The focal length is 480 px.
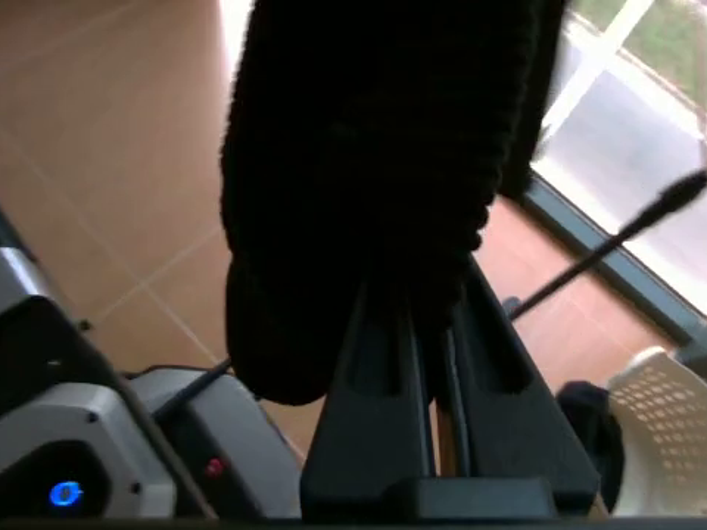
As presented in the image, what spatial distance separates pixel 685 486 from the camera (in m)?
1.054

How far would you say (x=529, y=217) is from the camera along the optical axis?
142.5 centimetres

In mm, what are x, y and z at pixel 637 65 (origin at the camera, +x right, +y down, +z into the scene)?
(629, -443, 1009)

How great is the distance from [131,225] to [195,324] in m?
0.322

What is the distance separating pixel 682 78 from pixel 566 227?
0.505m

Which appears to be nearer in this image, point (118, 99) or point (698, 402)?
point (698, 402)

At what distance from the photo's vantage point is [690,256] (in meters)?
1.226

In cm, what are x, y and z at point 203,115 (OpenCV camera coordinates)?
(-43.8, -44.0, 142.0)

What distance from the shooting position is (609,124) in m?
1.155

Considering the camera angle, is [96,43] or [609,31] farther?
[96,43]

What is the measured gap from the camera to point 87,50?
1.464 metres

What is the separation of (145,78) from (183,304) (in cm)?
72.5

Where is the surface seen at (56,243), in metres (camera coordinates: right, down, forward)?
(-0.746, -0.053, 1.231)

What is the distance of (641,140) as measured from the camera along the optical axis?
1.117 meters

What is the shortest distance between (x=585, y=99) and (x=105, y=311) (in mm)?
1299

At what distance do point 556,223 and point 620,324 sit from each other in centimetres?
34.9

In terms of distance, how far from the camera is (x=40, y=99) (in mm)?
1382

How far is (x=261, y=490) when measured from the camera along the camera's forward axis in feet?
2.779

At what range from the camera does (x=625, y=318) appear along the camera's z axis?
1336 millimetres

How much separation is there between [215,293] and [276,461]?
501mm
